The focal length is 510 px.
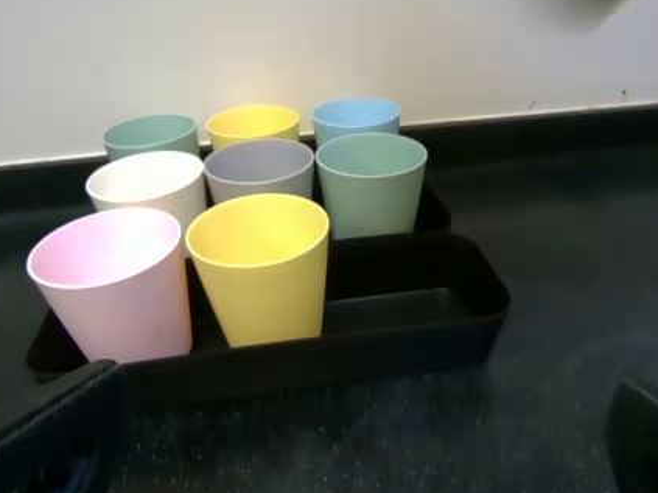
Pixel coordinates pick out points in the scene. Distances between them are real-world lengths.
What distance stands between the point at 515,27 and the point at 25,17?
41.3 centimetres

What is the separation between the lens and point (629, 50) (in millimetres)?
484

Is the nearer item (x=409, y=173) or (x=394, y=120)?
(x=409, y=173)

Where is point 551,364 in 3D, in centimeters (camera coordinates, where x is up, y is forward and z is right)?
(-6.9, 28.9, 12.9)

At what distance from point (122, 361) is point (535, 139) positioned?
43.1 cm

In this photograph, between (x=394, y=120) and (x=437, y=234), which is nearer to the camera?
(x=437, y=234)

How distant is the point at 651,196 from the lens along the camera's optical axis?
44.4 centimetres

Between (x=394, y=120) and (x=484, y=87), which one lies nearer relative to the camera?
(x=394, y=120)

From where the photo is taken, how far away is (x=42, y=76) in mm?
420

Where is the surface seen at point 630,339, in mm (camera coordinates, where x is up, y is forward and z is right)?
(-57, 303, 185)

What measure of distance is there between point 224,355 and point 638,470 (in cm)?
20.2

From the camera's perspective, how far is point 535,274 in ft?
1.179

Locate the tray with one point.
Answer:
(414, 314)

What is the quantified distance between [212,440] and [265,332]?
0.062m

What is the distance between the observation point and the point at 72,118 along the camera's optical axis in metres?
0.440

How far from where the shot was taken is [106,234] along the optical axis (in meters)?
0.280

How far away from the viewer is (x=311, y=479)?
239mm

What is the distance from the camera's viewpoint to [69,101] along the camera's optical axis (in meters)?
0.432
